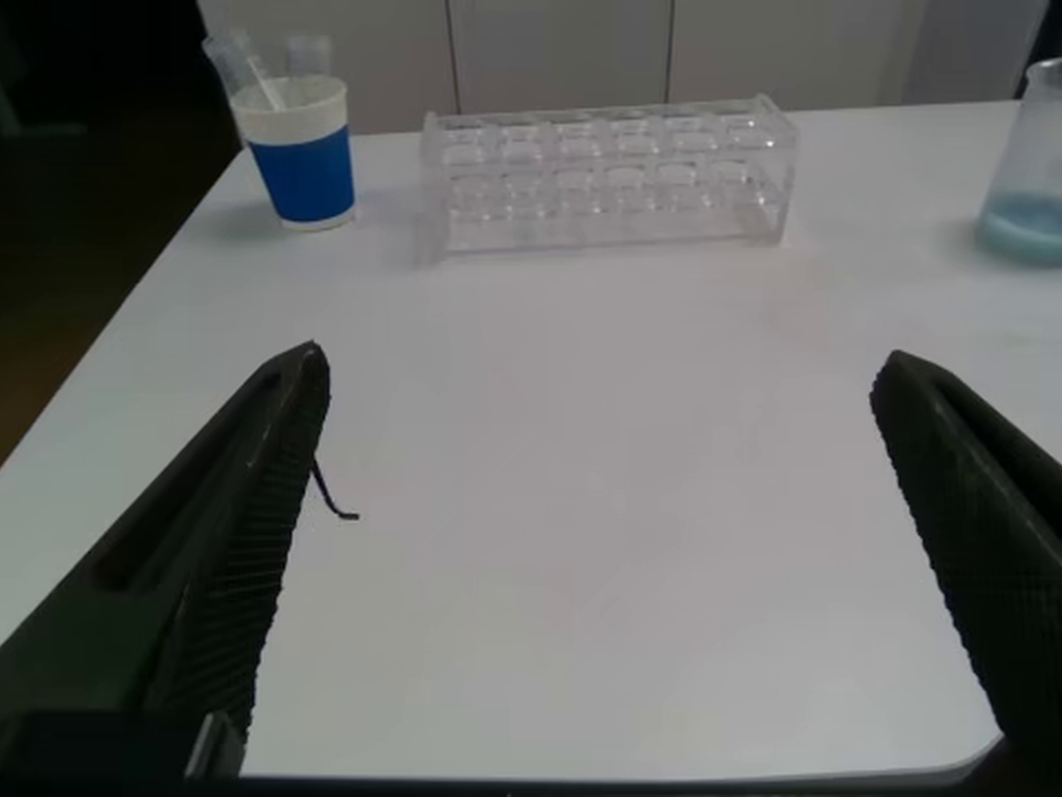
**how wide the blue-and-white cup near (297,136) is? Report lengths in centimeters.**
Approximately 6.3 cm.

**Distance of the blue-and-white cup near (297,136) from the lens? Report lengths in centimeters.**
The camera is 47.4 cm from the blue-and-white cup near (297,136).

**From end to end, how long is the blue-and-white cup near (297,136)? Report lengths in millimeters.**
Around 104 mm, longest side.

